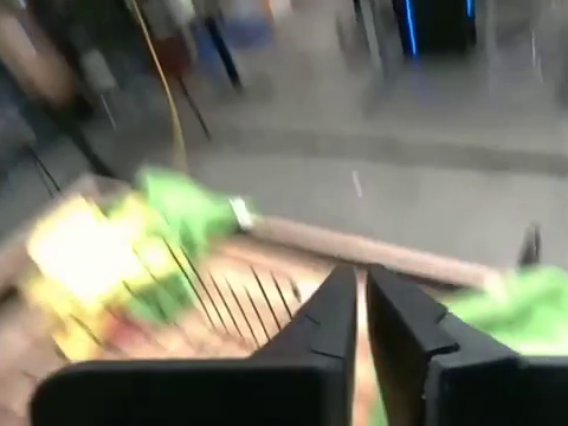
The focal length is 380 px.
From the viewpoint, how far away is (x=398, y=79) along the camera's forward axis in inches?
100.26

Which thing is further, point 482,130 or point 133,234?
point 482,130

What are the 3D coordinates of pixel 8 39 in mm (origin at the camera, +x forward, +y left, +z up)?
(2095, 1372, 870)

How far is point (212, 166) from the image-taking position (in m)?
2.465

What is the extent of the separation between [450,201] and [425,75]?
123.2 centimetres

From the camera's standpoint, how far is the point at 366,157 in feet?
6.738

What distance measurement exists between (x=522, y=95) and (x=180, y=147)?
7.171ft

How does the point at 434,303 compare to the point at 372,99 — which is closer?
the point at 434,303

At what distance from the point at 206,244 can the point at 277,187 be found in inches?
60.81

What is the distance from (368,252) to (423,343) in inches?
15.75

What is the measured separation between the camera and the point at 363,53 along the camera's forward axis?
2.983 meters

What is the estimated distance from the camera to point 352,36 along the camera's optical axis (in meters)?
3.287

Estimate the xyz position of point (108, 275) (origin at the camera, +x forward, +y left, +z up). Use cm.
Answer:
(48.9, 21.0, -7.5)

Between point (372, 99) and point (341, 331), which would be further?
point (372, 99)

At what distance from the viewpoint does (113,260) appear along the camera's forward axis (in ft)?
1.629

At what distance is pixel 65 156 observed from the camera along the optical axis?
3045mm

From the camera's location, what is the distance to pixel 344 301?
79 mm

